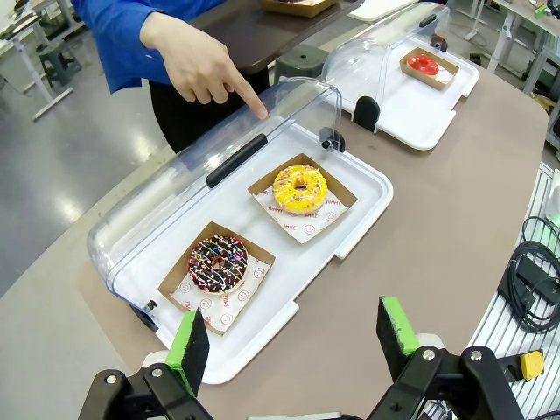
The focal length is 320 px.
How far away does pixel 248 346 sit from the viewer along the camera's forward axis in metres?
0.417

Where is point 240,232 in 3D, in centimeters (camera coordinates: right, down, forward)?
(-6.6, 3.0, 52.9)

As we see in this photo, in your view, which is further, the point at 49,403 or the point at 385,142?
the point at 49,403

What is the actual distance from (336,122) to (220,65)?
0.793 feet

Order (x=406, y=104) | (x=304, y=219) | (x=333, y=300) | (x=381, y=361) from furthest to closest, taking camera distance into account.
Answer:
(x=406, y=104), (x=304, y=219), (x=333, y=300), (x=381, y=361)

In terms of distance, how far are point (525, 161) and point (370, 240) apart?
475mm

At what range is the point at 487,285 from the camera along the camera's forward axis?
45.8 cm

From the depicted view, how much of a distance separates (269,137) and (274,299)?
23.7 centimetres

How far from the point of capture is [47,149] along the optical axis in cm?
199.1

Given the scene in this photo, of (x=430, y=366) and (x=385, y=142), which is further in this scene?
(x=385, y=142)

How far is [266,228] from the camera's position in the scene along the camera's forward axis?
1.743 ft

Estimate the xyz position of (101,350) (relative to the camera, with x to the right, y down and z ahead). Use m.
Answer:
(-0.836, 0.640, 1.234)

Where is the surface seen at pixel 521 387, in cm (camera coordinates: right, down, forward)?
(51.9, 37.0, 46.0)

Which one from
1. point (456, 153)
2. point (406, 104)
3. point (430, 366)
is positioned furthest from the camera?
point (406, 104)

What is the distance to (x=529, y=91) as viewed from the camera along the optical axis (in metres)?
1.562

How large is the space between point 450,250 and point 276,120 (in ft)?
1.204

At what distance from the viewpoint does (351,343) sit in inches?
17.05

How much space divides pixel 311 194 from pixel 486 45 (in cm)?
324.1

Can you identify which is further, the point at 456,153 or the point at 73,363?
the point at 73,363

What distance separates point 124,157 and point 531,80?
2.787m

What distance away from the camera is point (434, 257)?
49.3 centimetres

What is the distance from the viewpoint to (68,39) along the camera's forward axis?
3148 millimetres

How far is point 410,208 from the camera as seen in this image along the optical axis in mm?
543
